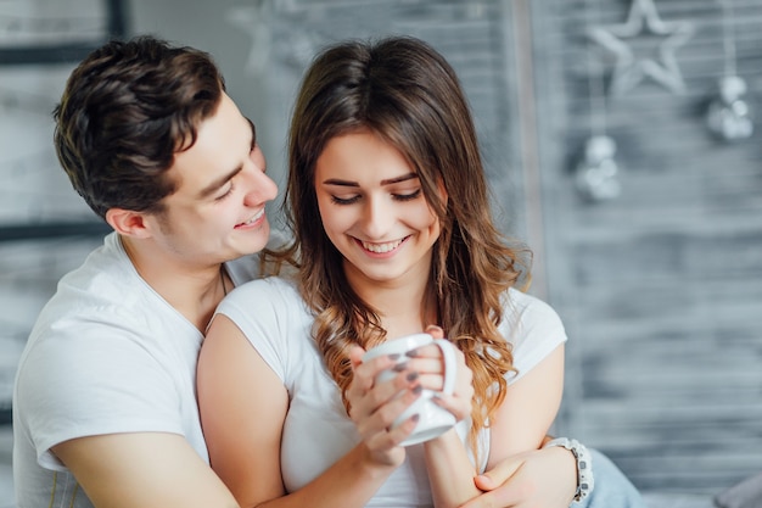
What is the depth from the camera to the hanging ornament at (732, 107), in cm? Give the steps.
Edges: (729, 75), (729, 139)
Actual size parallel to the image plane ≈ 19.1 cm
Size in pixels = 139 − 75 = 64 px
Focal length ≈ 940 px
Depth = focal length × actual size / size in pixels = 940 × 19.1 / 64 = 280.5 cm
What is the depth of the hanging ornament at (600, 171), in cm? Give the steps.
Edges: (598, 135), (598, 200)
Actual size parallel to the image plane ≈ 20.1 cm
Size in pixels = 200 − 135 = 65 px
Depth = focal length × actual size / size in pixels = 940 × 20.1 / 65 = 290.7 cm
